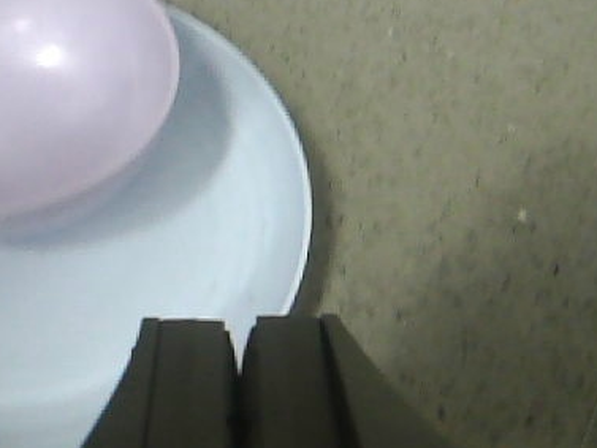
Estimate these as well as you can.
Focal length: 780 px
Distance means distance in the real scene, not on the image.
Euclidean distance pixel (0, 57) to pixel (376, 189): 18 cm
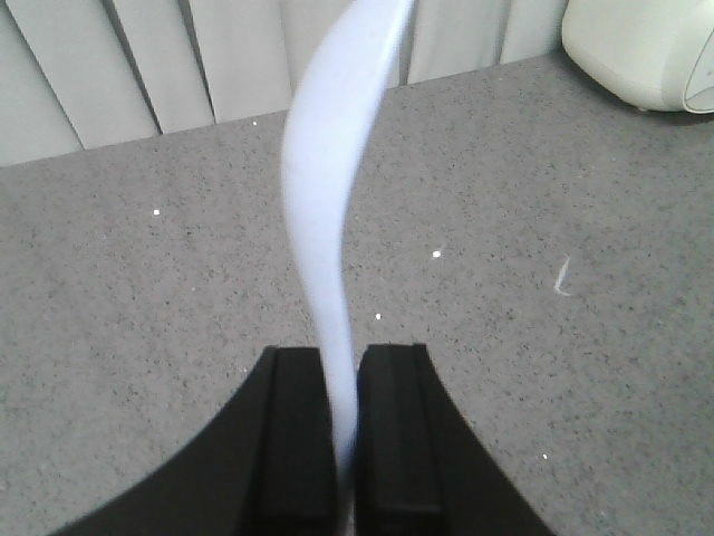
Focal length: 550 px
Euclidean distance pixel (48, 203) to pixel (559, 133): 54 cm
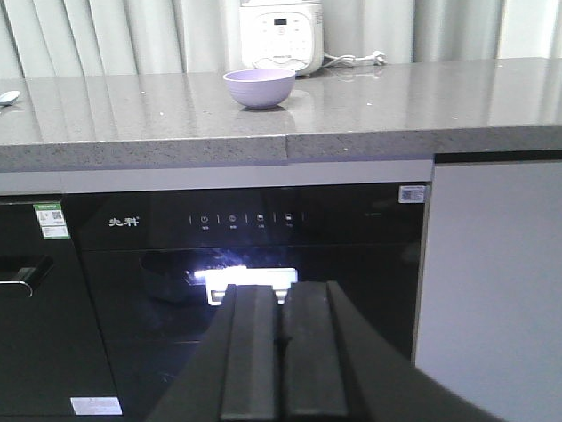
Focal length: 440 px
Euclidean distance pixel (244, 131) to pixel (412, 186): 28 cm
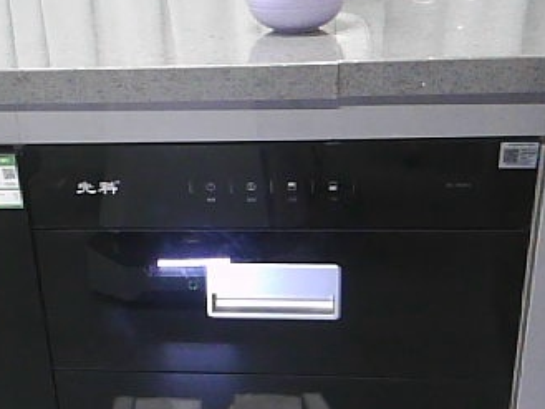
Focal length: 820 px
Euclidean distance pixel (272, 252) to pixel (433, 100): 26 cm
